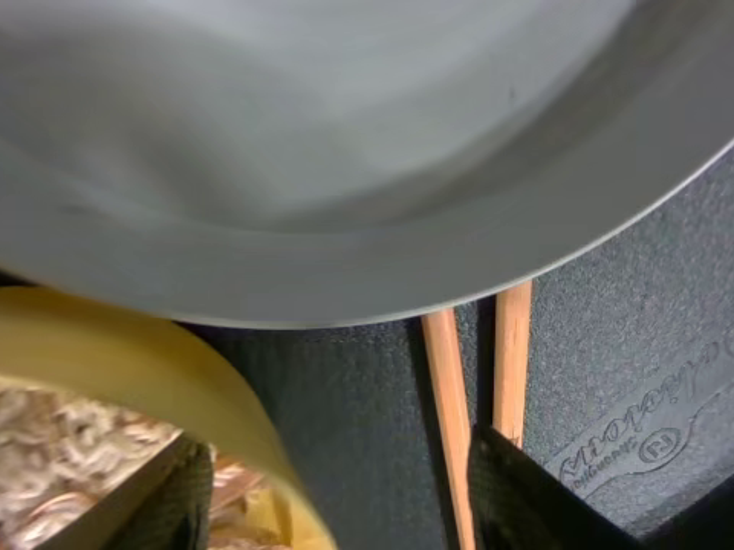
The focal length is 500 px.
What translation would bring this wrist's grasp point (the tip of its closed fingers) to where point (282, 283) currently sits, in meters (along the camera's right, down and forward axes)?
(-0.010, -0.032, -0.007)

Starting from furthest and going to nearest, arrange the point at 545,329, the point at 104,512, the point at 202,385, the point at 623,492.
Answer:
the point at 623,492 → the point at 545,329 → the point at 202,385 → the point at 104,512

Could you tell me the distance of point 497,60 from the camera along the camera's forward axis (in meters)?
0.098

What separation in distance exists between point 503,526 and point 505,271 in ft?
0.138

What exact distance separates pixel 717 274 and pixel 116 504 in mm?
155

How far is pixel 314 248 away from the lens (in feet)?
0.313

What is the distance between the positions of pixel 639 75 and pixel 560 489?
0.267 feet

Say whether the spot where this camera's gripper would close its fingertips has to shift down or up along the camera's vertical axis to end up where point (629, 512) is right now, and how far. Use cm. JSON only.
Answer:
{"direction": "down", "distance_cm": 5.1}

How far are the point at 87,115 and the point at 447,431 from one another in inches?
4.58

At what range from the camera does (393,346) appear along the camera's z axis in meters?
0.127

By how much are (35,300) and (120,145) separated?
3.0 centimetres

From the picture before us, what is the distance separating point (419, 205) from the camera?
10.2cm

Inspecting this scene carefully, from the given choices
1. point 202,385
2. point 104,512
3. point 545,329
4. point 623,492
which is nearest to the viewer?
point 104,512

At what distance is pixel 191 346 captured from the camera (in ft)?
0.311

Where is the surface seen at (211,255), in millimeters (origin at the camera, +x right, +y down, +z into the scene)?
(-28, -3, 88)

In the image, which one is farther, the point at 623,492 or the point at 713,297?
the point at 623,492

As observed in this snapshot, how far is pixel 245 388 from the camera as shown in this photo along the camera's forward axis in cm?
11.0

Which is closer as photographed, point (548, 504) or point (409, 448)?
point (548, 504)

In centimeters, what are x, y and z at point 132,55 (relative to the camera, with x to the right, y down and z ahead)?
(-4.0, -3.7, 8.2)

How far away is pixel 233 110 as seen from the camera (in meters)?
0.089

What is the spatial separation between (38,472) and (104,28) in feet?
0.288

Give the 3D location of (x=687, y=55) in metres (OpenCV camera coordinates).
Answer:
(0.061, -0.042, 0.097)

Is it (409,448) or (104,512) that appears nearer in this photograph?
(104,512)

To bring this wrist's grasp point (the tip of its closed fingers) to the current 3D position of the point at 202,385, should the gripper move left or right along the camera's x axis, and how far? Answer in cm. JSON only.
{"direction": "left", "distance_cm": 2.3}

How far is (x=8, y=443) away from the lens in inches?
3.74

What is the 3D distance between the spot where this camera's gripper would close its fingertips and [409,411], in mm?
46

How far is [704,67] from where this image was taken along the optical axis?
9.6 cm
